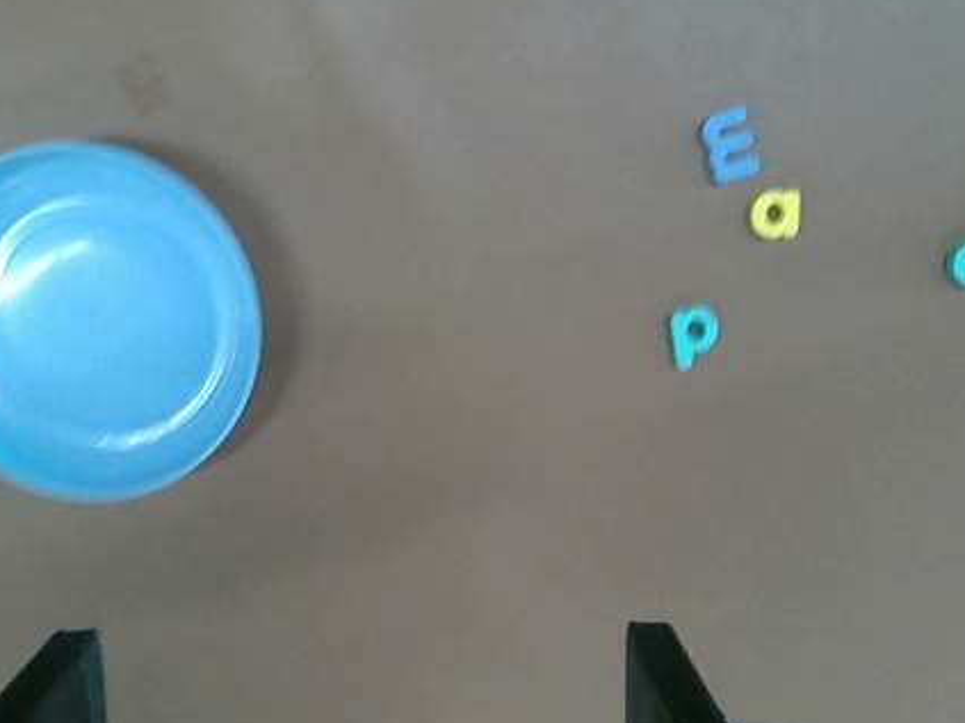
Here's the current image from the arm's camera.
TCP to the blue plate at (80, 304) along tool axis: 13 inches
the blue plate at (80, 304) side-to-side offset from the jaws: 7 inches to the left
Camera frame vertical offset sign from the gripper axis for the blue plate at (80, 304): up
